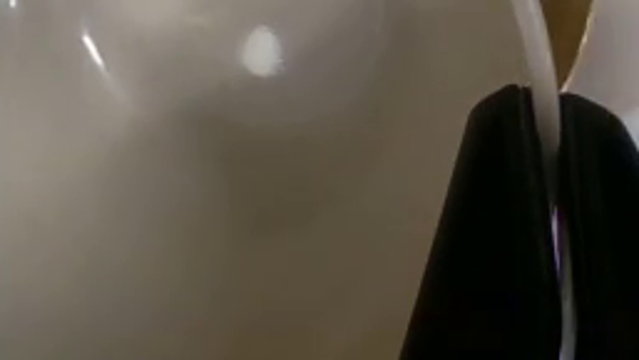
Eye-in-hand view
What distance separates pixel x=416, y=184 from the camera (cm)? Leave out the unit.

17.3

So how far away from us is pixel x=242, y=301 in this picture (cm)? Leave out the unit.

19.6

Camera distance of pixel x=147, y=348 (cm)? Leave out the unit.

19.5

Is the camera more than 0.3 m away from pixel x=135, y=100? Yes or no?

No.

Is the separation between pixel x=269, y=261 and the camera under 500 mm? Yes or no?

Yes.

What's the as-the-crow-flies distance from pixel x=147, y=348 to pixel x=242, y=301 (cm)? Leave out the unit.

2.3

